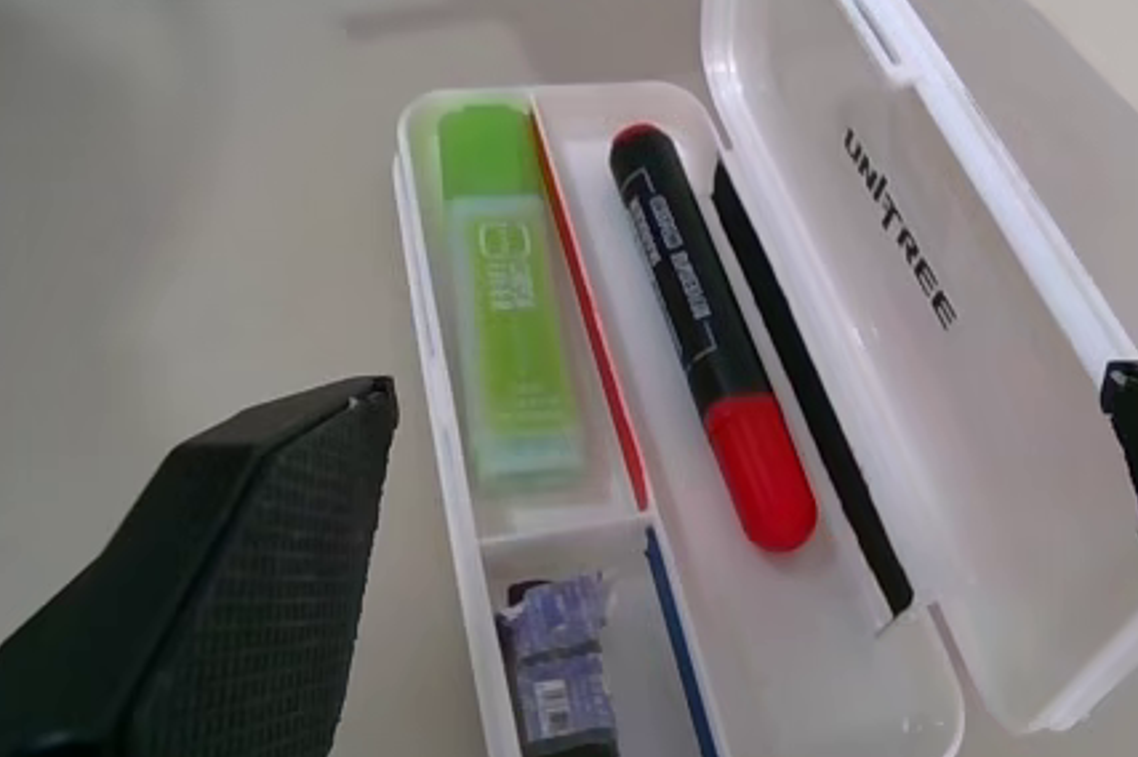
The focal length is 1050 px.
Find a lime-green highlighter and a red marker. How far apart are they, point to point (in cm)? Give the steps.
Lime-green highlighter: at (518, 387), depth: about 22.9 cm
Red marker: at (736, 406), depth: about 23.5 cm
Gap in the image plane: about 4.8 cm
Depth gap = 23.5 - 22.9 = 0.6 cm
Total distance = sqrt(gap in the image plane^2 + depth gap^2) = sqrt(4.8^2 + 0.6^2) = 4.8 cm
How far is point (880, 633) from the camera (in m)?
0.22
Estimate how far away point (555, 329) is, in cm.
24.3
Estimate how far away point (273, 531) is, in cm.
7.3
